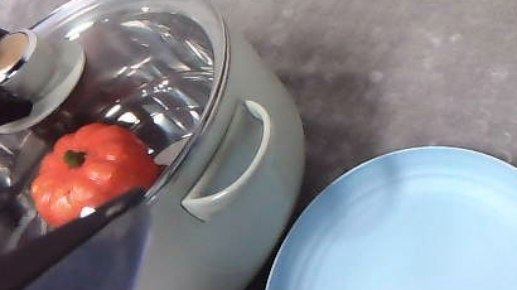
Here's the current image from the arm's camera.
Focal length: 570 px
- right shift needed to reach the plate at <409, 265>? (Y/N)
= Y
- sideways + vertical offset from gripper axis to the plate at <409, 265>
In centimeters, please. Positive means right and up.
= (4.4, -16.5)
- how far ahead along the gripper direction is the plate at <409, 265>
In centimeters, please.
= 18.8
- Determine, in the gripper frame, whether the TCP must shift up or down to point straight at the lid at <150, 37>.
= down
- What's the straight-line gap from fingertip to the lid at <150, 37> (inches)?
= 13.7
